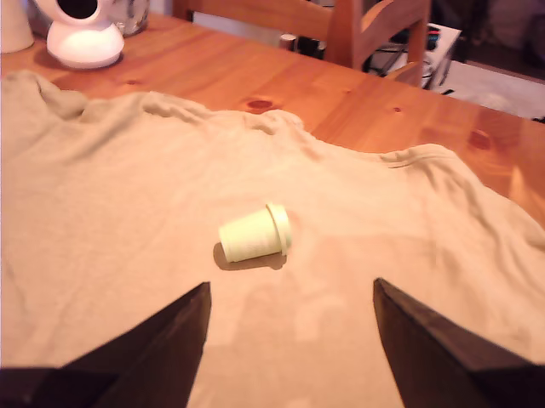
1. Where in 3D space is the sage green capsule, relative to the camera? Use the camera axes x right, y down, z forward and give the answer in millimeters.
(-12, 19, 238)
